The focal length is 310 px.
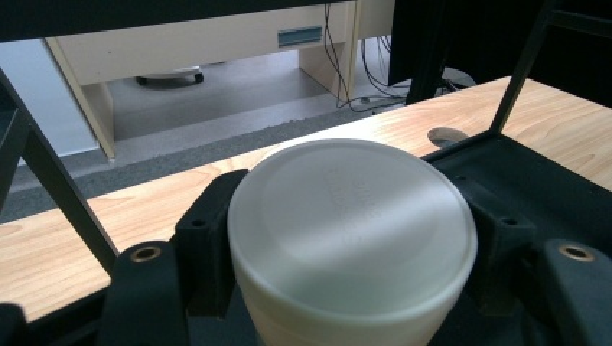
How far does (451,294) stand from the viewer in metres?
0.062

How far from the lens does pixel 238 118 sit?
1767mm

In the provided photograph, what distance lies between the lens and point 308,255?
6.6 centimetres

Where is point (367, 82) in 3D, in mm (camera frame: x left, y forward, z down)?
(-379, 1933, -561)

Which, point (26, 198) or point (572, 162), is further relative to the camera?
point (26, 198)

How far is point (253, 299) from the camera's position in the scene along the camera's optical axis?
68mm

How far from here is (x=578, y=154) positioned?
1.126ft

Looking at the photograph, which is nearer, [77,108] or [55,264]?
[55,264]

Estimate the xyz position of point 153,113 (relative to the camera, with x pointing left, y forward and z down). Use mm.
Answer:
(884, 1816, -353)

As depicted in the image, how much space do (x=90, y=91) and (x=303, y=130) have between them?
102.0cm

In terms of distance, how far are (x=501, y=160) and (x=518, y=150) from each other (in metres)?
0.028

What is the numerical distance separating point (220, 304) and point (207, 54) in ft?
4.917

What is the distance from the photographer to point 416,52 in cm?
130.7

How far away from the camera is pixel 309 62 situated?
2123mm

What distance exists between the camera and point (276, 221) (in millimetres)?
73

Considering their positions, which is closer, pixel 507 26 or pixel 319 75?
pixel 507 26

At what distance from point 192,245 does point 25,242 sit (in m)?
0.286

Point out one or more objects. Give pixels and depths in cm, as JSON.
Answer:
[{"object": "white-lidded jar", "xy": [352, 231], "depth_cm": 7.0}]
